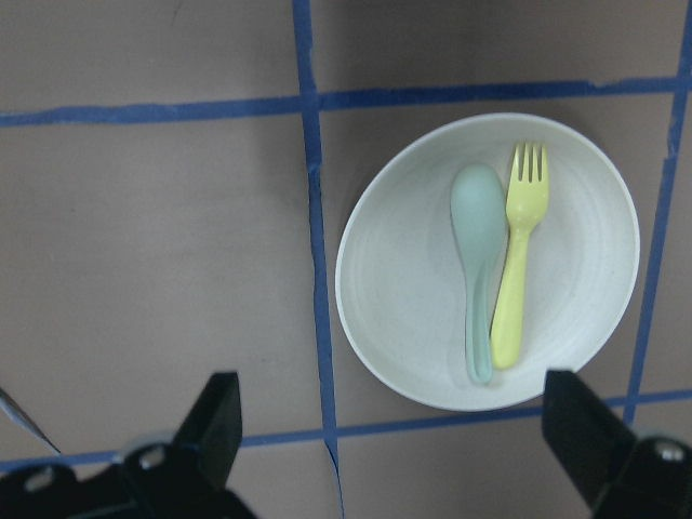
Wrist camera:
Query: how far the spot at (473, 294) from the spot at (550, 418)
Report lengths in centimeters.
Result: 21.5 cm.
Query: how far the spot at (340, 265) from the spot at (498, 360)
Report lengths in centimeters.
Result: 13.8 cm.
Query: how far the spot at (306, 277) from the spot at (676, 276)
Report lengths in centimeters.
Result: 27.0 cm.
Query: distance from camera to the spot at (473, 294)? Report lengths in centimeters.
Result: 35.1 cm.
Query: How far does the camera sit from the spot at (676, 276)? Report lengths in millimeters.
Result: 370 mm.
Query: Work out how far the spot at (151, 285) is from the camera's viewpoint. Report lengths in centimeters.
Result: 32.6 cm.
